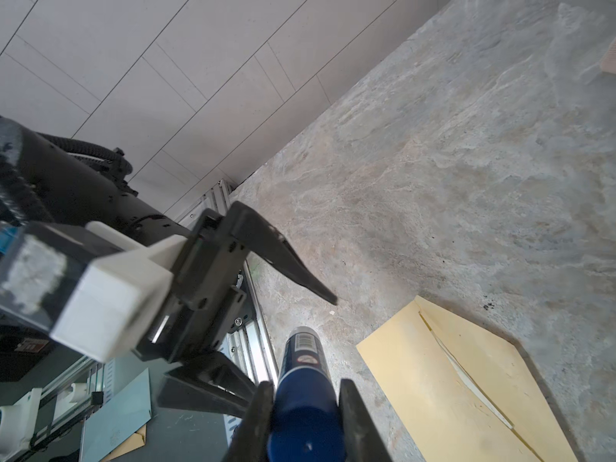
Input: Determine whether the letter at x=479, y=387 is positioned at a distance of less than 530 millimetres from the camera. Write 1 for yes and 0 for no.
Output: 1
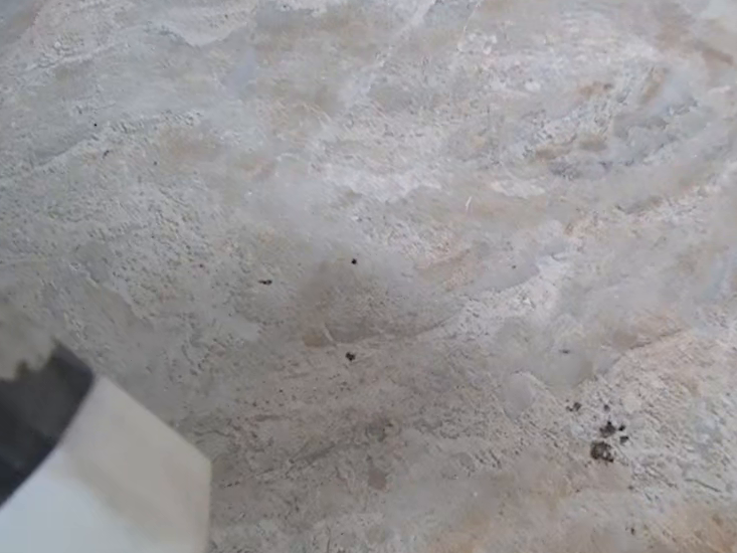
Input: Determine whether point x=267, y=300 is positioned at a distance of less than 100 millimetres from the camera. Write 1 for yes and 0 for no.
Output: 0
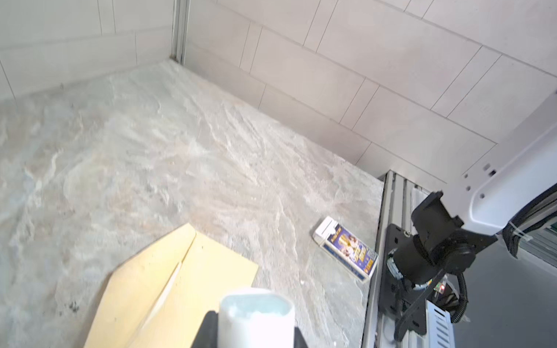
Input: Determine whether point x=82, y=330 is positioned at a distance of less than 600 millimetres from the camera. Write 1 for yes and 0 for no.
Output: 1
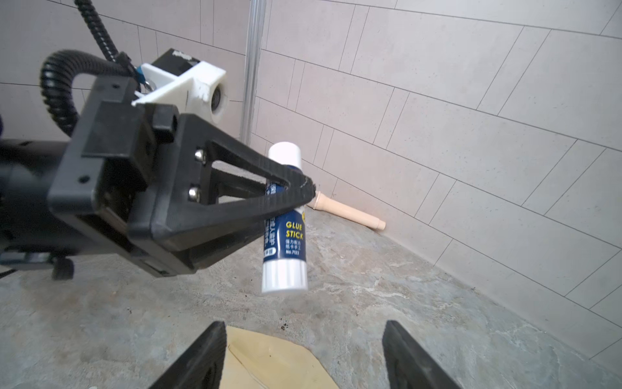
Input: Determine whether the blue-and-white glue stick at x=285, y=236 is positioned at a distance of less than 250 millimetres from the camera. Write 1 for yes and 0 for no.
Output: 1
